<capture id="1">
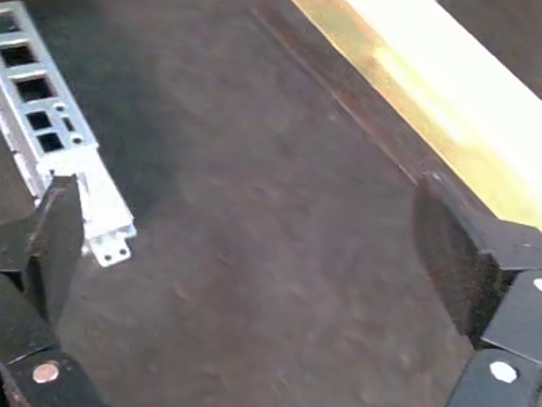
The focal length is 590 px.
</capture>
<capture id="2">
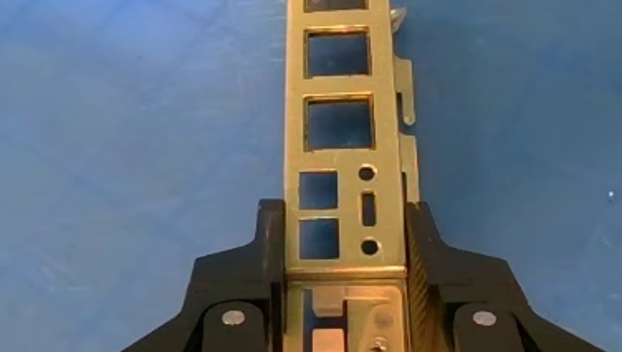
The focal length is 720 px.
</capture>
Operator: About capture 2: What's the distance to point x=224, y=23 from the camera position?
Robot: Approximately 9 inches.
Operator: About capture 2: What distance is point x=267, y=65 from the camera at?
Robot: Approximately 8 inches.
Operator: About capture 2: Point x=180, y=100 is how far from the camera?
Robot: Approximately 8 inches.
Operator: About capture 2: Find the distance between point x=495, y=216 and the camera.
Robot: Approximately 7 inches.
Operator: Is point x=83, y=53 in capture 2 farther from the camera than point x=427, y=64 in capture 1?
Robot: No.
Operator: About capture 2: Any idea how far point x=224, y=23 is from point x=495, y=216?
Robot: Approximately 4 inches.
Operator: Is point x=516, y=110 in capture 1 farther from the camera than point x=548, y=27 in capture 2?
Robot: Yes.
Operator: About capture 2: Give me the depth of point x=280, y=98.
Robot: Approximately 8 inches.
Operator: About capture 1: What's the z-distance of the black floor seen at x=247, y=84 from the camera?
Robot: Approximately 13 inches.
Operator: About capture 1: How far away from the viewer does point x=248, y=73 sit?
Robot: Approximately 13 inches.
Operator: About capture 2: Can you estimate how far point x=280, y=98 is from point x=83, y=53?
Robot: Approximately 3 inches.
